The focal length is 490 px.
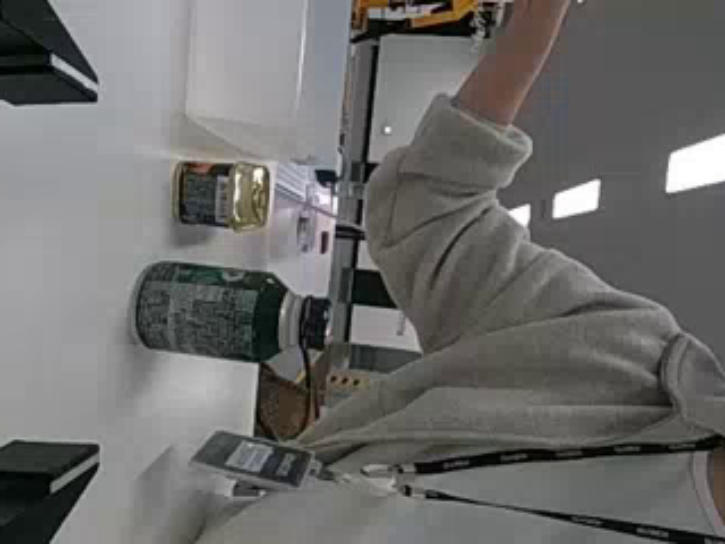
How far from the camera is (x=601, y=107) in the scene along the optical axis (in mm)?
4505

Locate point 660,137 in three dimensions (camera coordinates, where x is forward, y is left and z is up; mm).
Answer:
(3497, -2045, 931)

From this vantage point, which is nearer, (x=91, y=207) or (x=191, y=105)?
(x=91, y=207)

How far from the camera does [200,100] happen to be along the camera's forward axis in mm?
368

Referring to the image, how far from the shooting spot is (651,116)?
3.642 meters

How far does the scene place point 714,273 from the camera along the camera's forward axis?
276.5cm

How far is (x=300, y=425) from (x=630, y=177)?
337.9 cm

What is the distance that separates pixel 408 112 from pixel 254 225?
9396mm

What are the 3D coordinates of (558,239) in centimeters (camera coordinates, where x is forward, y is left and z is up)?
(521.9, -201.7, 34.1)

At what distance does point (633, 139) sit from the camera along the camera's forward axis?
152.73 inches

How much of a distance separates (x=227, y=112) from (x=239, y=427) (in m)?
0.392

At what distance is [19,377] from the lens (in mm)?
223

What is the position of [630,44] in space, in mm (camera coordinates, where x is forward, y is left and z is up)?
(4090, -2166, 1848)

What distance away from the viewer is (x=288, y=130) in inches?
14.61

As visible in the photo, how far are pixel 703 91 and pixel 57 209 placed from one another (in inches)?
147.66

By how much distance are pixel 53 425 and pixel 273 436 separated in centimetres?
118.5

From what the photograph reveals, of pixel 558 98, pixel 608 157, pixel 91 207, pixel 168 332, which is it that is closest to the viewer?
pixel 91 207

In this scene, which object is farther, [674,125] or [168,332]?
[674,125]

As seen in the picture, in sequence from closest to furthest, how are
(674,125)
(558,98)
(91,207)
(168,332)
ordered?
(91,207)
(168,332)
(674,125)
(558,98)

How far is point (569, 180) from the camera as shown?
511.7cm

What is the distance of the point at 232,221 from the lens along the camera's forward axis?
36.8 centimetres

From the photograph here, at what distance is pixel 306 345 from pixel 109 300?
12.9cm
